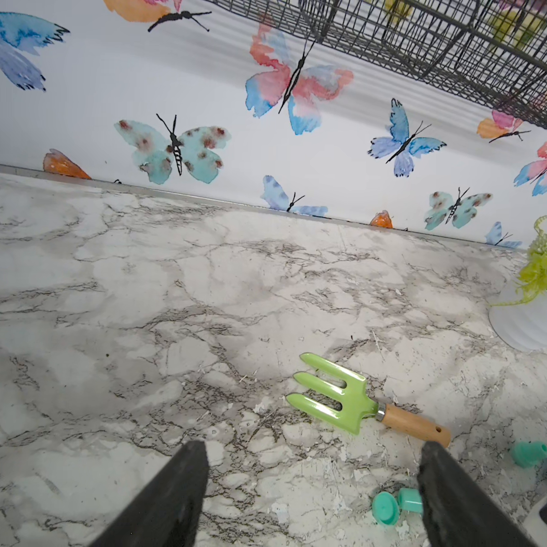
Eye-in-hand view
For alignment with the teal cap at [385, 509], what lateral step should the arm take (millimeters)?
76 mm right
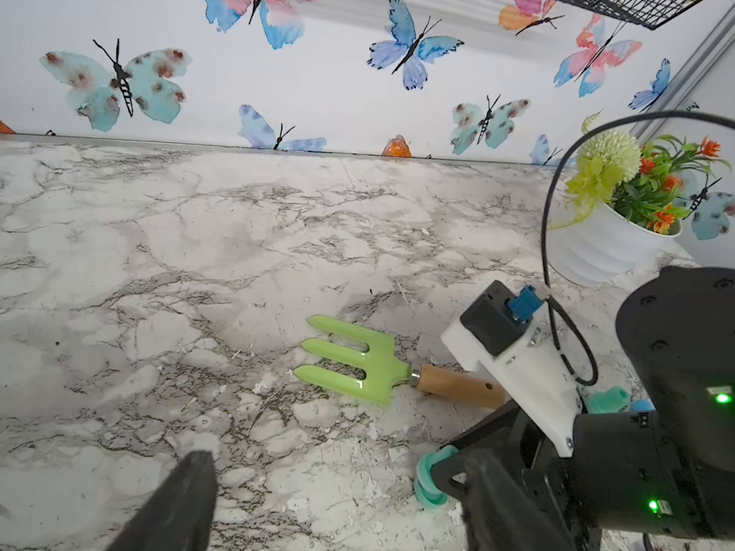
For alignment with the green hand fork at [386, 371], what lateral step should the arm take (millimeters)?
49 mm right
